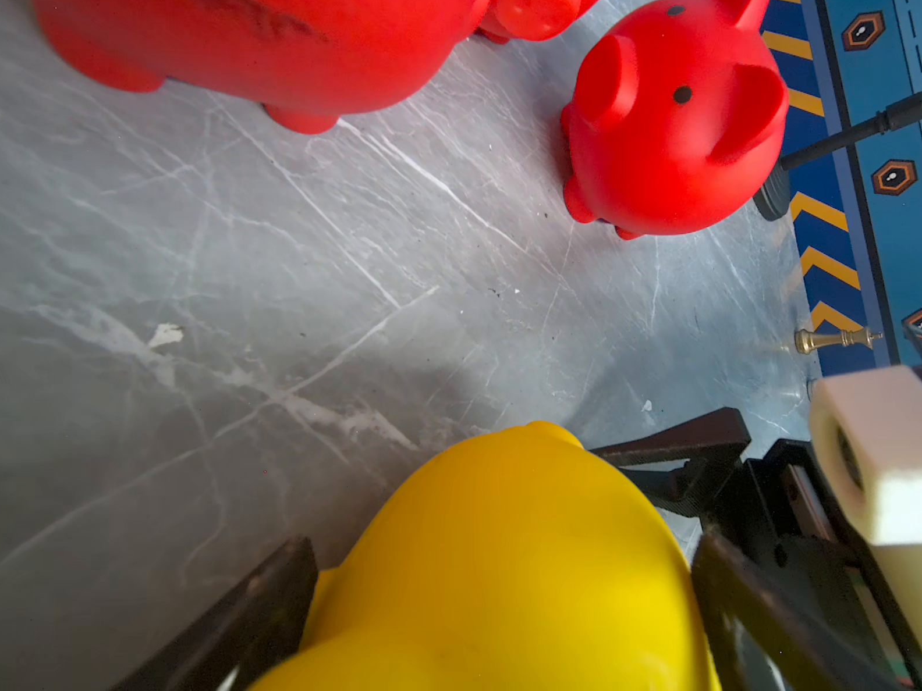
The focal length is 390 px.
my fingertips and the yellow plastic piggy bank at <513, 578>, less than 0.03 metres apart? Yes.
